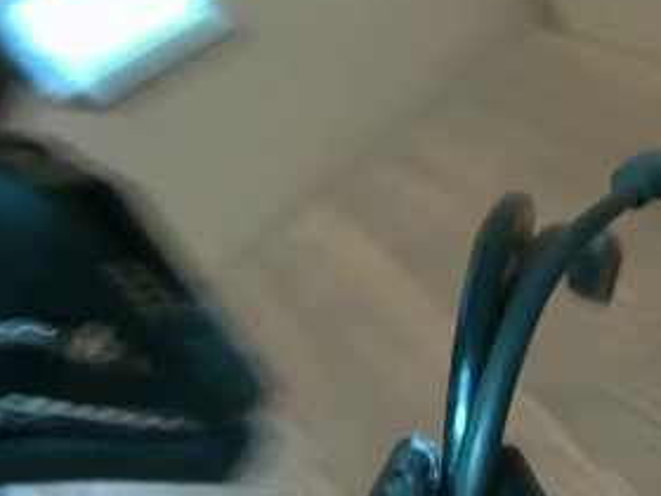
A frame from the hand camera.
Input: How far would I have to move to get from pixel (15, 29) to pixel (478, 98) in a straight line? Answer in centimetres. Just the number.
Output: 83.1
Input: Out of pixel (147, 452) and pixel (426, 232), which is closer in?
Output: pixel (147, 452)
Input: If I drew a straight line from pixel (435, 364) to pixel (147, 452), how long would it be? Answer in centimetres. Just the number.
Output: 50.7
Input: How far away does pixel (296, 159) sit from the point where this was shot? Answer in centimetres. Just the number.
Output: 98.2
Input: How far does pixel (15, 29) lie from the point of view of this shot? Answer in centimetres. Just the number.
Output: 18.0
